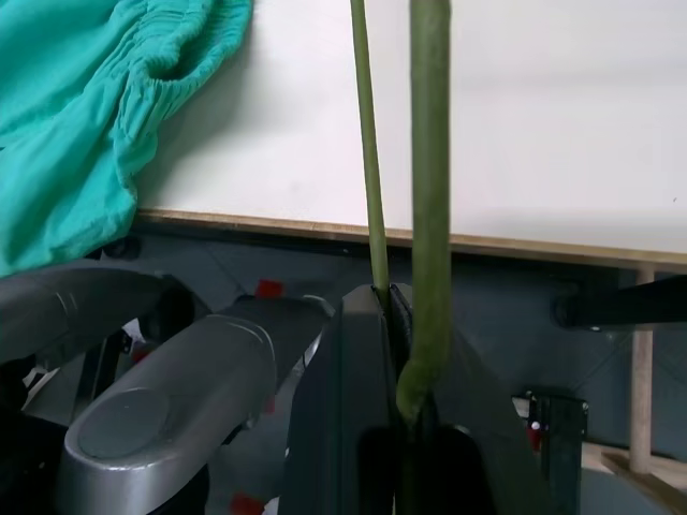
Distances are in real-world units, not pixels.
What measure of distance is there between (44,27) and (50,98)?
0.092 ft

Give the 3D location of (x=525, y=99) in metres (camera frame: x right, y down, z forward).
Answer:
(0.066, -0.056, 0.148)

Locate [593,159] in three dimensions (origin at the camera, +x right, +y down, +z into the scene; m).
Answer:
(0.086, -0.033, 0.142)

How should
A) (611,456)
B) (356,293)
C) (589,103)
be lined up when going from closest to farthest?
(356,293) → (589,103) → (611,456)

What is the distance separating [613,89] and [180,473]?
302 mm

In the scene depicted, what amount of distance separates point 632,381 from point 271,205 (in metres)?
0.81

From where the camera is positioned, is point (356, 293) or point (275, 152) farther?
point (275, 152)

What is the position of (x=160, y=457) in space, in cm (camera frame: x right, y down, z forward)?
(-10.9, 12.3, 25.9)

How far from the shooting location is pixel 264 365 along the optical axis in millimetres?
367

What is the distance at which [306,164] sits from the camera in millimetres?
165

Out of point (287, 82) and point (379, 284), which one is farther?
point (287, 82)

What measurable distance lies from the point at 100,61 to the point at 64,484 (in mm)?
247

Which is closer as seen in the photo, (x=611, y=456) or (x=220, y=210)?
(x=220, y=210)

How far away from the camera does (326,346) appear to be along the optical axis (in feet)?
0.23

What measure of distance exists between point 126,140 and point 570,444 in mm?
803

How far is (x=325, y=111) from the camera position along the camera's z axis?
166 millimetres

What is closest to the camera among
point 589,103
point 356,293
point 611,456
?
point 356,293

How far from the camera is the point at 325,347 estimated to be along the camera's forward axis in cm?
7.2

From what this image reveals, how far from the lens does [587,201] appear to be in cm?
14.0

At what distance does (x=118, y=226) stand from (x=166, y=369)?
176 millimetres

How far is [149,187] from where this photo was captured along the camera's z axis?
0.17m

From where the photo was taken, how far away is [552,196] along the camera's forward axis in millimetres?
142

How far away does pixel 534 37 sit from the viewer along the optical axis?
0.15 meters
